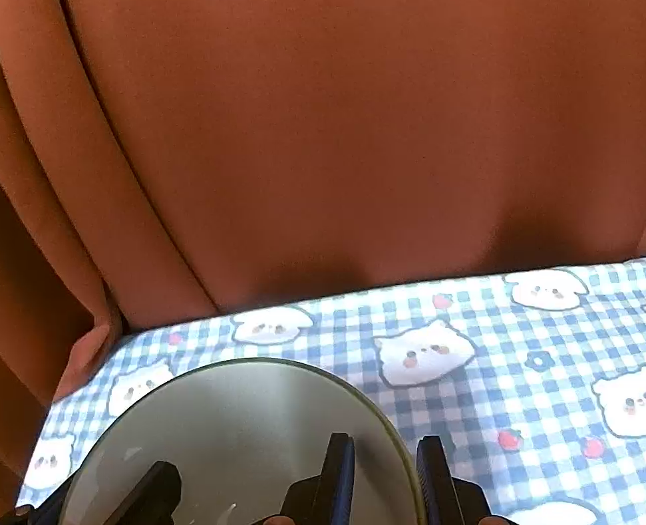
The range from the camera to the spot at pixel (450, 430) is 0.323 m.
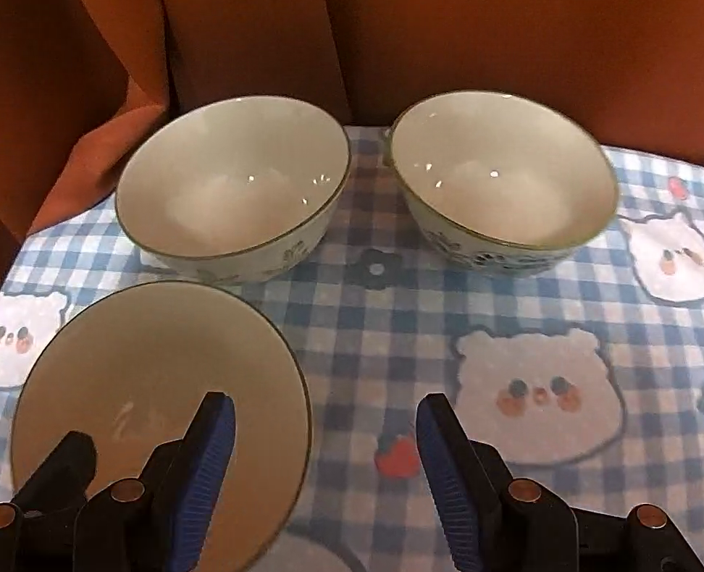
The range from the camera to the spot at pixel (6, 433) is 0.204 m.
